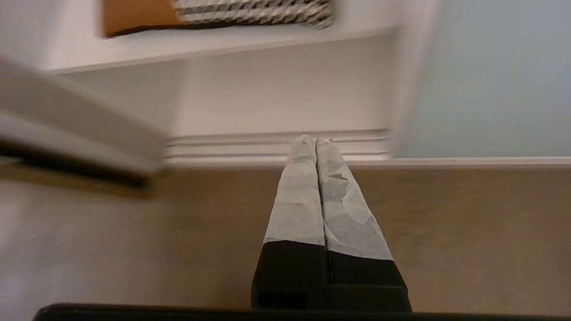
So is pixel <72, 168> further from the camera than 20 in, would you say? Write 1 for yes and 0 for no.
1
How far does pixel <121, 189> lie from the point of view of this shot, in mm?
~975 mm
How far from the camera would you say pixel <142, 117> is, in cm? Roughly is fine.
~88 cm
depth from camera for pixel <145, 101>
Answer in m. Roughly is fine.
~0.88 m
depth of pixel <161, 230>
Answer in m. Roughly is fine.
~1.05 m
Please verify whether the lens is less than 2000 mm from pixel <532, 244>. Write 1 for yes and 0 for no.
1
